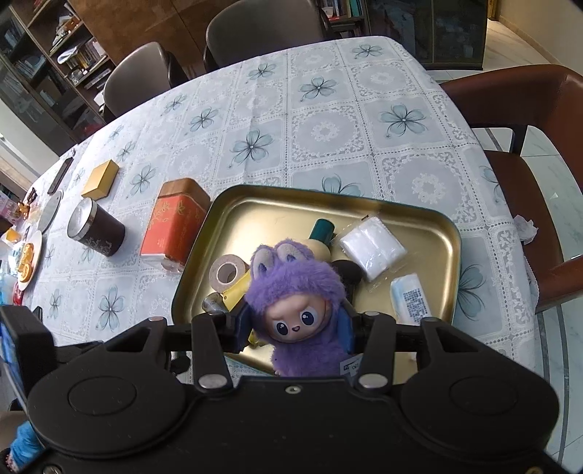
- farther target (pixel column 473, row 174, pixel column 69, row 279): pixel column 69, row 279
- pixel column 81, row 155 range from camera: 70.9 centimetres
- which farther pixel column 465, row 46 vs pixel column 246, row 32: pixel column 465, row 46
